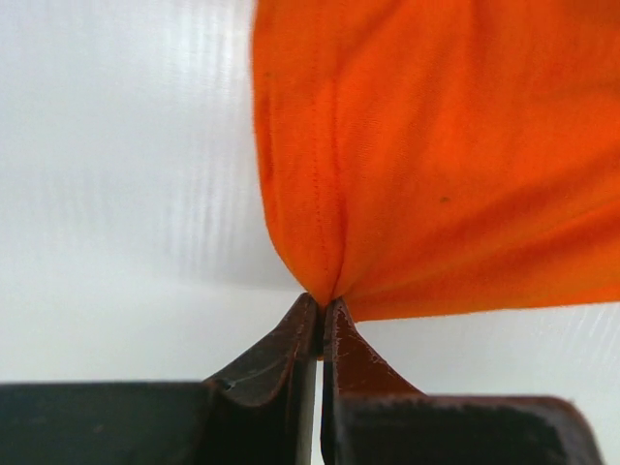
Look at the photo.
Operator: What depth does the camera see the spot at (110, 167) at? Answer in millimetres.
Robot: 159 millimetres
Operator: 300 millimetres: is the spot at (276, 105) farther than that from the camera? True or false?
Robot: false
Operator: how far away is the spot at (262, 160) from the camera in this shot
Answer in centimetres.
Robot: 14.8 centimetres
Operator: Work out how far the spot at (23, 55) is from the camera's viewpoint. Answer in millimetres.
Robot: 149 millimetres
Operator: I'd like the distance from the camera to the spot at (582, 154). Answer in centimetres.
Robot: 12.9 centimetres
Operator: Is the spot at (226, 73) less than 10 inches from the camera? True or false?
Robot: true
